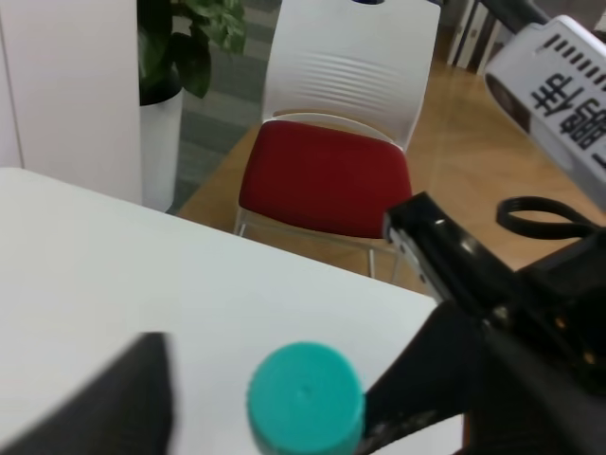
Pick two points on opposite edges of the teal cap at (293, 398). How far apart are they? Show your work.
Physical size ≈ 2.0 cm
Edge pixels: (248, 398), (364, 398)
Size in pixels = 364 - 248 = 116 px
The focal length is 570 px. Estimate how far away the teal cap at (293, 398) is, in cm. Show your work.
Distance = focal length × physical size / size in pixels = 570 × 2.0 / 116 = 9.8 cm
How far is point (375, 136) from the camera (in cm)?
145.9
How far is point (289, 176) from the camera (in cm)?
122.3
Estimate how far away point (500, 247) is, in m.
1.903
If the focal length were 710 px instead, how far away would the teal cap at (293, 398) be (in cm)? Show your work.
Distance = focal length × physical size / size in pixels = 710 × 2.0 / 116 = 12.2 cm
